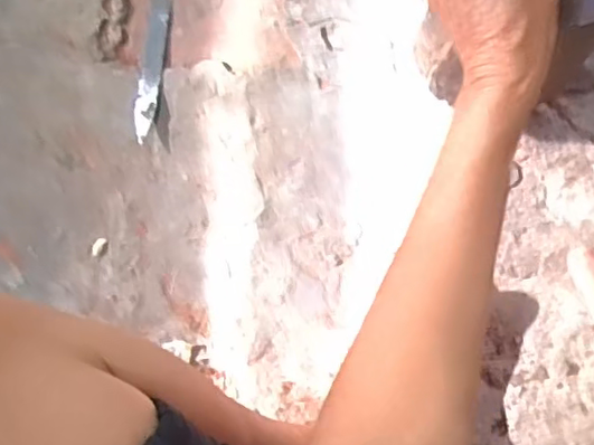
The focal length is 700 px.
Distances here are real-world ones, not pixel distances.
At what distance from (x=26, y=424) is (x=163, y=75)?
17.19 inches

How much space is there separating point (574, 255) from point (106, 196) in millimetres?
423

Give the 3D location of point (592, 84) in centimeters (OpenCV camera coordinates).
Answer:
(25.3, -11.8, 58.8)

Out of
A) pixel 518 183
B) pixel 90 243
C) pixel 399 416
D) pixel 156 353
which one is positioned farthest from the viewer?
pixel 90 243

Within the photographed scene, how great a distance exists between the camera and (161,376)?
35.1 cm

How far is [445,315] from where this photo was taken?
13.33 inches

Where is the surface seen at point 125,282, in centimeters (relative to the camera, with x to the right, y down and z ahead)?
(-15.8, 5.7, 66.1)

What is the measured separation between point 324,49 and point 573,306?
310mm

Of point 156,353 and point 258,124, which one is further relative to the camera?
point 258,124

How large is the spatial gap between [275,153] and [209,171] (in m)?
0.064

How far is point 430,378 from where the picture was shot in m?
0.327

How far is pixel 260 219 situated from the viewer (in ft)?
2.094

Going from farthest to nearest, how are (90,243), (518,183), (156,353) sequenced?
(90,243)
(518,183)
(156,353)

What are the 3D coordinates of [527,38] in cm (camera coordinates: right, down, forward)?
(11.9, -9.4, 36.0)

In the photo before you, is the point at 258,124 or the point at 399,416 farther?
the point at 258,124

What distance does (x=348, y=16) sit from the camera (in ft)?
2.046

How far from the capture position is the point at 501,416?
0.582 metres

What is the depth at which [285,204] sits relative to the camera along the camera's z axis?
0.634m

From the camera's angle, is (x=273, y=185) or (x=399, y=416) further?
(x=273, y=185)

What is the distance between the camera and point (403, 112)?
0.612 metres

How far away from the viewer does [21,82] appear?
668mm

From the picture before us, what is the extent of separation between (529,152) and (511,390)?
20.7 centimetres

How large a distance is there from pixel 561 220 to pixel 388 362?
1.040ft
